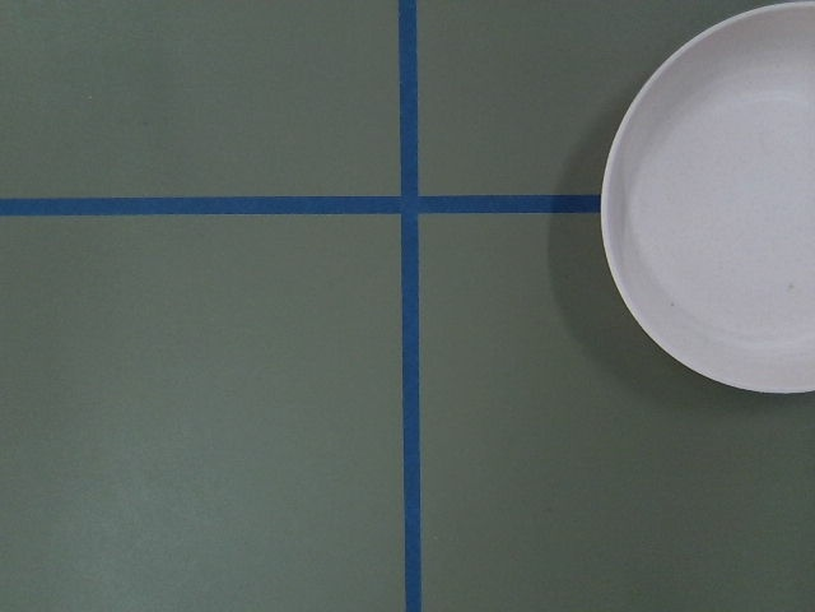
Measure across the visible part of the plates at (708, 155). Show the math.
Real size ≈ 16.7 cm
Endpoints: (708, 28), (708, 378)
Apparent size = 378 − 28 = 350 px
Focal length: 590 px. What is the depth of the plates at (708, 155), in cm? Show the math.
Distance from the camera = focal length × real size ÷ apparent size = 590 × 16.7 ÷ 350 = 28.2 cm
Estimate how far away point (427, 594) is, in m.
0.358
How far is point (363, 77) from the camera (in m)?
0.313
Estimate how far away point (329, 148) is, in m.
0.320
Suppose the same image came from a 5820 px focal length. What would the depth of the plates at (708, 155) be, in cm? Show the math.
Distance from the camera = focal length × real size ÷ apparent size = 5820 × 16.7 ÷ 350 = 277.7 cm
